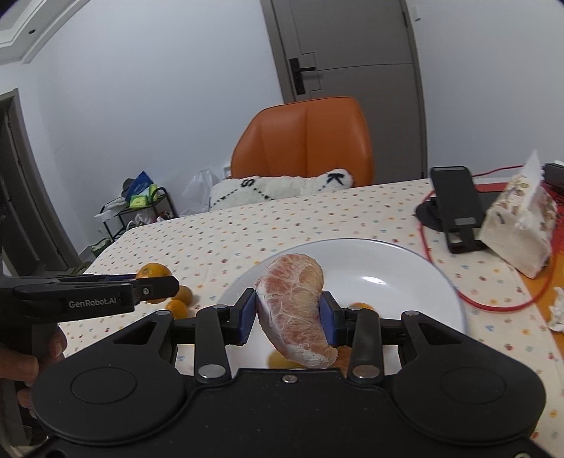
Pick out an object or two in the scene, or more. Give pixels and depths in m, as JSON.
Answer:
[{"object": "white plate", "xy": [387, 261], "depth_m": 0.242}, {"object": "phone stand", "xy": [458, 211], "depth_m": 0.279}, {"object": "peeled pink pomelo segment", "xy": [294, 308], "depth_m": 0.122}]

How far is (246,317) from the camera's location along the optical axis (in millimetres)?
107

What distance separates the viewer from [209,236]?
43.4 cm

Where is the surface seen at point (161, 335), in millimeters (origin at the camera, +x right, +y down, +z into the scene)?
(-40, 32, 71)

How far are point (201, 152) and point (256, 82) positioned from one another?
0.609 m

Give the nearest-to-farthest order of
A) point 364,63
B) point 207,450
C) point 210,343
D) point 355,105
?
point 207,450 < point 210,343 < point 355,105 < point 364,63

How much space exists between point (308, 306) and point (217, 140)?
1.735m

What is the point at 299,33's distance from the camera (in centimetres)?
124.2

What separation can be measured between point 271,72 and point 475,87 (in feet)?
3.771

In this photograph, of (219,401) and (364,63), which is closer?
(219,401)

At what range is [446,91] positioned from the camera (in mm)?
1055

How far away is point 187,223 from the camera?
1.652ft

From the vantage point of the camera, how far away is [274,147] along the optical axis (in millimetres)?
814

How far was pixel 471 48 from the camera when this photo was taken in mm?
683

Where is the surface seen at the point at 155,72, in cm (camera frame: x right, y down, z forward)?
(-93.1, -111.4, 139.6)

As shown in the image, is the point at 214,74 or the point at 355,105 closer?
the point at 355,105

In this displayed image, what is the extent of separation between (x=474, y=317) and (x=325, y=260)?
163mm

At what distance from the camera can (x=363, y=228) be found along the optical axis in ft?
1.164
